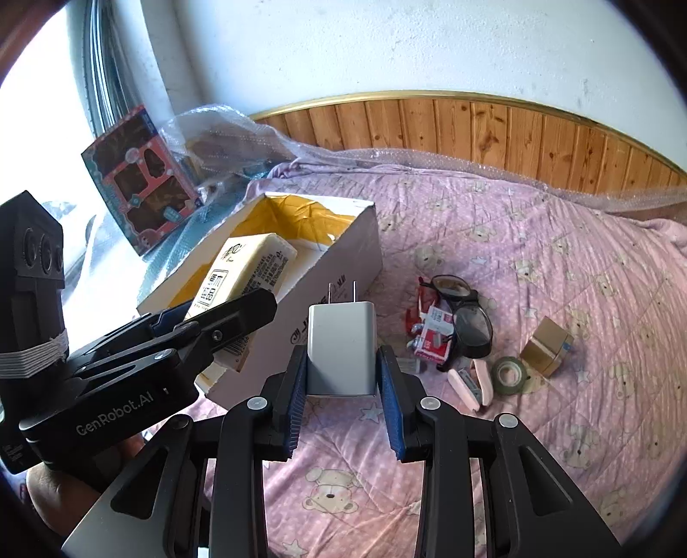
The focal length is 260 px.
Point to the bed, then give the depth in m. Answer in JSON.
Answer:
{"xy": [537, 266], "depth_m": 0.359}

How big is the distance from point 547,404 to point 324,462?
267mm

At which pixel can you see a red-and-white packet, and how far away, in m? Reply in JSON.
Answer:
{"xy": [436, 337], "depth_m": 0.291}

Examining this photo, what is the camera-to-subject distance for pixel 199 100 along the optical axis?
0.734 metres

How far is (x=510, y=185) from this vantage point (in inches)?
20.90

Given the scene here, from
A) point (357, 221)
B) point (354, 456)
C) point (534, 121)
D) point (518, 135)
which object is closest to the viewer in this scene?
point (354, 456)

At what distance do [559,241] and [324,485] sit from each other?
56.6 centimetres

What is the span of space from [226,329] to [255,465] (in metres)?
0.065

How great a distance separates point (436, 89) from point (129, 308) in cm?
94.0

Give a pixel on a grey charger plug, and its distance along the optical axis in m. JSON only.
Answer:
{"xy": [342, 348], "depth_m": 0.111}

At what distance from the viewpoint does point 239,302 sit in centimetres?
11.7

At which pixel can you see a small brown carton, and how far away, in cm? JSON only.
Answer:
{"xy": [548, 352], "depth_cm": 22.4}

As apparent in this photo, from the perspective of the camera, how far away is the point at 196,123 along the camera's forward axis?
706mm

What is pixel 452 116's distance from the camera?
50.8 cm

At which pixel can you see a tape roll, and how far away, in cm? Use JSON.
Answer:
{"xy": [511, 374], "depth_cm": 26.0}

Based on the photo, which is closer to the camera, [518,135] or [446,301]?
[446,301]

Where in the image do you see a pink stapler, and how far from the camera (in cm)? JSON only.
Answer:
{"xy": [470, 382], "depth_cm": 25.3}

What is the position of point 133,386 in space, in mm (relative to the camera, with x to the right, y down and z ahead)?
(-62, 30, 57)

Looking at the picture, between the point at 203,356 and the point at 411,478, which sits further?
the point at 411,478

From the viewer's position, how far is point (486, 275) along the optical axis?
371mm

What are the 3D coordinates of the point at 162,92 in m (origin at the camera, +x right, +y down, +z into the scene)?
(-0.653, -0.702, 0.607)

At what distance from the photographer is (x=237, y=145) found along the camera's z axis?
0.774 m

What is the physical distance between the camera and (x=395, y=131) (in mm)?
611
